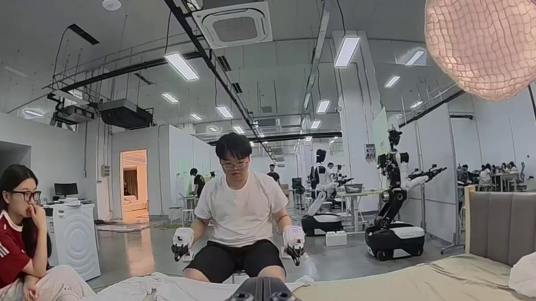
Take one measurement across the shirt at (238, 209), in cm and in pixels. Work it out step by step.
Actual size ≈ 57.8 cm
Opposite edges: (196, 215), (286, 203)
Size in the image = √((286 − 196)² + (215 − 203)²) = 91 px
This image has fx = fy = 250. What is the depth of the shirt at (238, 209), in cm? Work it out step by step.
Distance = focal length × actual size ÷ size in the image = 250 × 57.8 ÷ 91 = 158.8 cm
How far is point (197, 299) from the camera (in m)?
0.986
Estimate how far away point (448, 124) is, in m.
2.435
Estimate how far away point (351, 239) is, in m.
3.743
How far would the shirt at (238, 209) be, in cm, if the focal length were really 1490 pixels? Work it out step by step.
Distance = focal length × actual size ÷ size in the image = 1490 × 57.8 ÷ 91 = 946.4 cm
